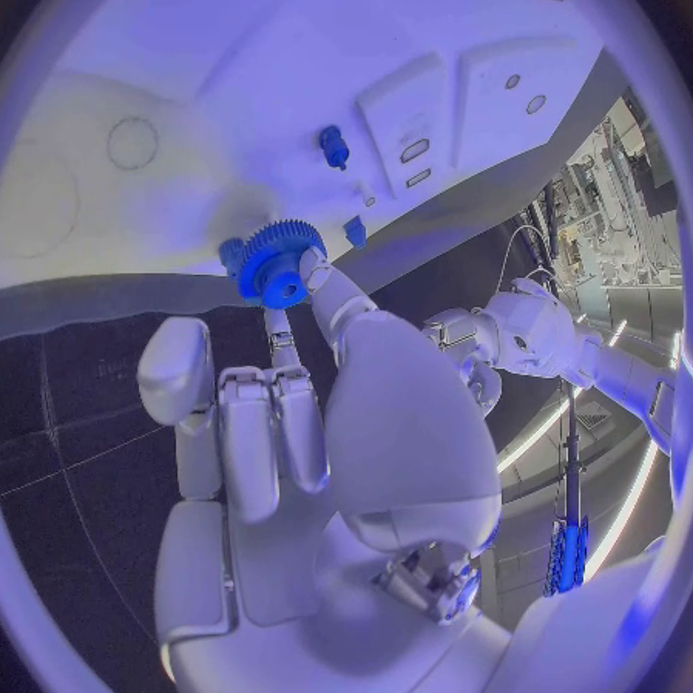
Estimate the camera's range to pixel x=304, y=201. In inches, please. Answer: 5.7
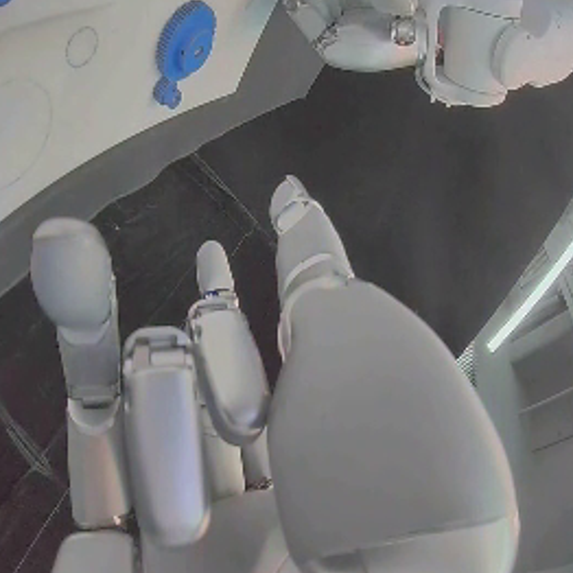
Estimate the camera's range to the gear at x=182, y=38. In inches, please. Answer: 7.8
